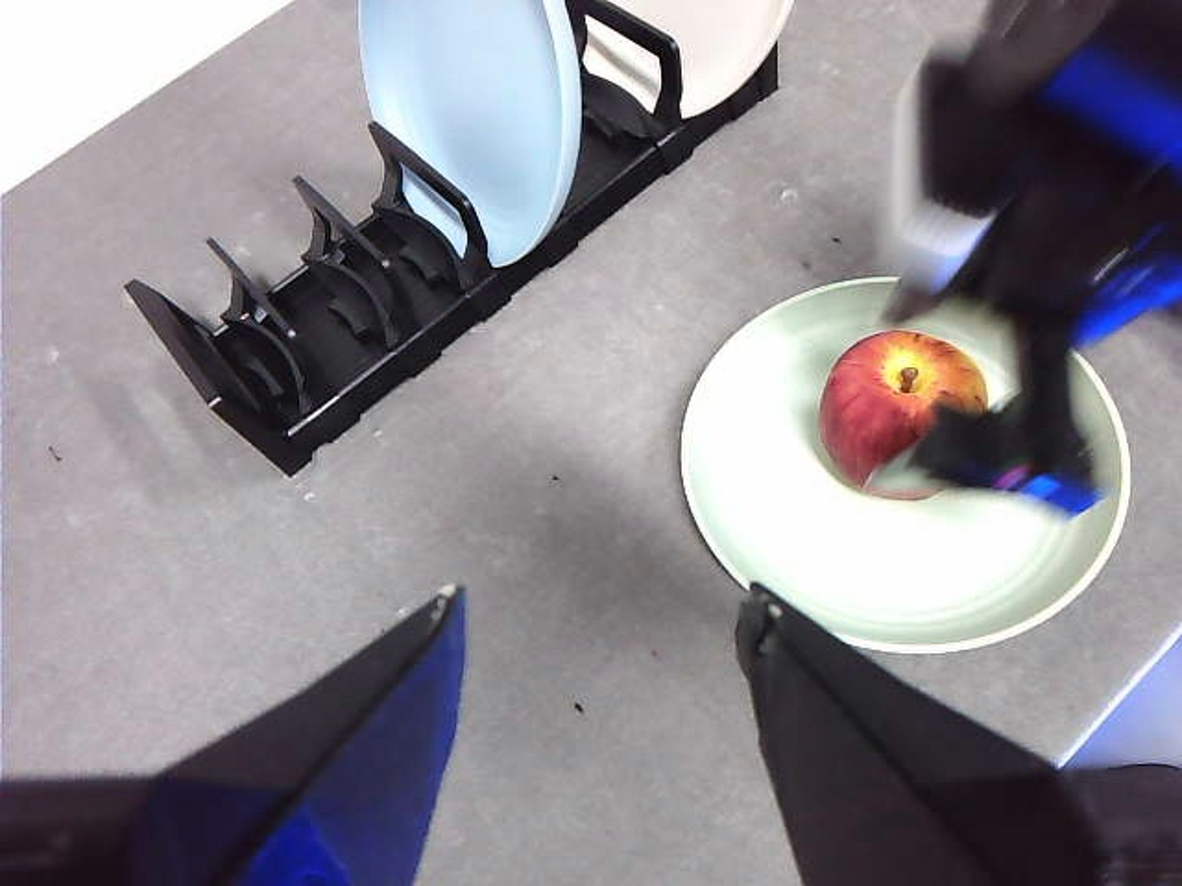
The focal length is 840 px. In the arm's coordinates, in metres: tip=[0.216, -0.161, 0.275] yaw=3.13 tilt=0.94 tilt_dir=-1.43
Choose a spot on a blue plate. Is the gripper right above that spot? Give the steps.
Blue plate: at (470, 119)
Spot straight below the gripper: (736, 843)
Offset right in the image ≈ -0.118 m
Offset up in the image ≈ 0.389 m
Image right, in the arm's axes = (cos(yaw), sin(yaw)) = (cos(3.13), sin(3.13)) = (-1.000, 0.012)
Image up, in the arm's axes = (-sin(yaw), cos(yaw)) = (-0.012, -1.000)
Move = offset right × image right + offset up × image up = -0.118 × (-1.000, 0.012) + 0.389 × (-0.012, -1.000) = (0.113, -0.390) m
Target = tip + move = (0.216, -0.161) + (0.113, -0.390) = (0.329, -0.551) m
Length of the move = √(0.113² + (-0.390)²) = 0.406 m
Lined up (within 0.02 m)? 0.406 ≥ 0.02, so no
